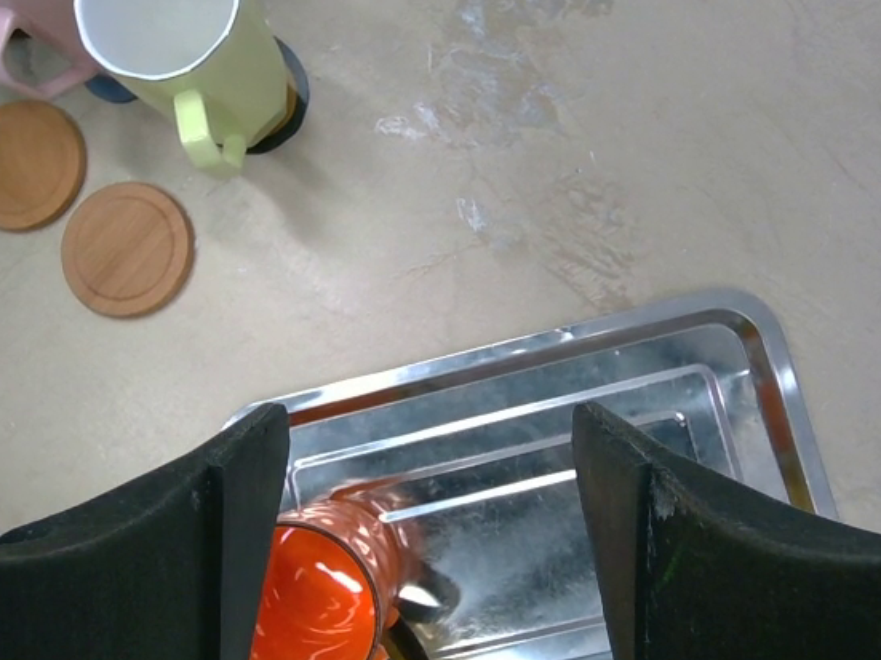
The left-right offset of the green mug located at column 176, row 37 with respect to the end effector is 140 mm to the left.
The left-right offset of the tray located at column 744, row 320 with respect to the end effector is 184 mm to the right.
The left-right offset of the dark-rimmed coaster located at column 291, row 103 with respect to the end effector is 92 mm to the left.
